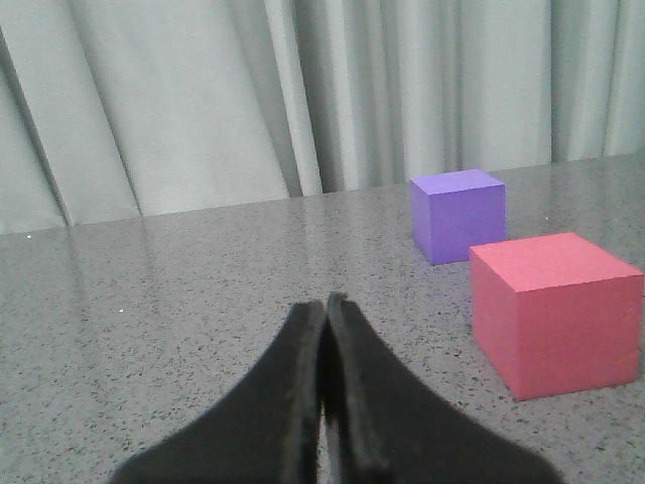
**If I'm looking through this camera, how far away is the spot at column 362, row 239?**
475 mm from the camera.

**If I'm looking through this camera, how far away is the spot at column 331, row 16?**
605 mm from the camera.

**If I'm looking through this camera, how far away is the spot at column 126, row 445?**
245 mm from the camera.

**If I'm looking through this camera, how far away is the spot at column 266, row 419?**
64 mm from the camera.

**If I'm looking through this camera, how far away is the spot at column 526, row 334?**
231 mm from the camera.

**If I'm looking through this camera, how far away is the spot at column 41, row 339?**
363 mm from the camera.

